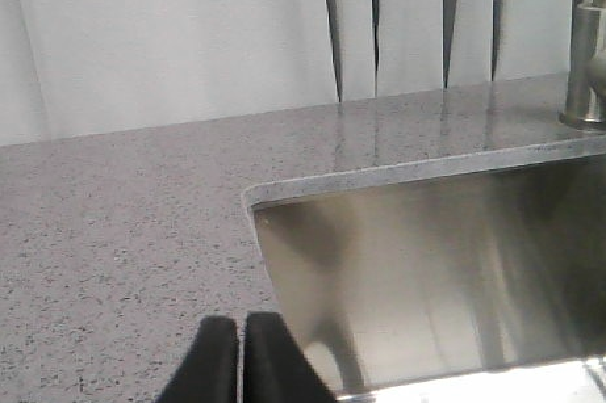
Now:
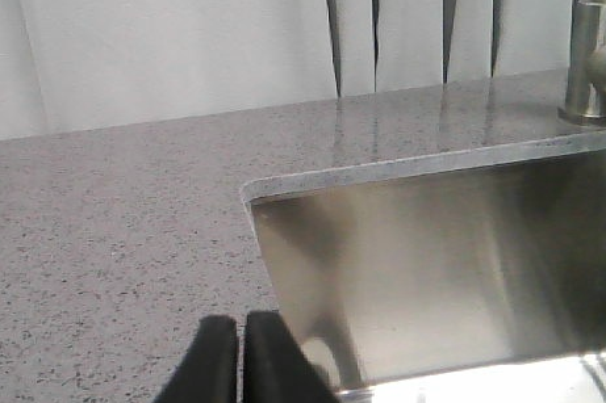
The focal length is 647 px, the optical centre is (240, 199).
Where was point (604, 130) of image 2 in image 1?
[604, 134]
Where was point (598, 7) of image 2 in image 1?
[598, 11]
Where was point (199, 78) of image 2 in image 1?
[200, 83]
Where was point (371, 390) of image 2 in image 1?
[373, 395]
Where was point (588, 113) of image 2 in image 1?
[588, 117]
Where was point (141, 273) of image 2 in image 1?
[143, 279]
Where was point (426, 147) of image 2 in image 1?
[427, 152]
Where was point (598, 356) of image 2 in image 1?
[601, 360]
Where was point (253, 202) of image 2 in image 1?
[254, 207]
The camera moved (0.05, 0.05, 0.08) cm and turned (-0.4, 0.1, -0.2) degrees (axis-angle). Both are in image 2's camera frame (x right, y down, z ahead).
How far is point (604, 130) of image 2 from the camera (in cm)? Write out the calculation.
Match in image 1: (604, 134)
Lens distortion: too large to triangulate
Depth ≈ 49.9 cm
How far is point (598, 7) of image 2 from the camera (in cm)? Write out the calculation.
Match in image 1: (598, 11)
Lens distortion: small
With the camera's turn undone = (598, 11) rotated by (0.4, -0.1, 0.2) degrees = (598, 8)
Shift in y = 8 - 7 = 1 px, too small to triangulate
Depth ≈ 48.2 cm
